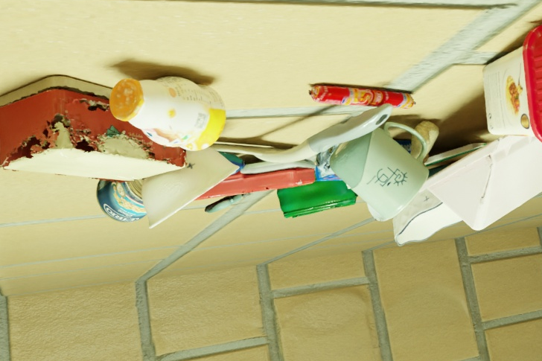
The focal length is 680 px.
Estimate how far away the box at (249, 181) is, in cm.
98.0
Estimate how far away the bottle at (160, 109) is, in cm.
60.3
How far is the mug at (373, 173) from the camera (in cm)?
87.3
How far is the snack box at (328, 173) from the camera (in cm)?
106.0
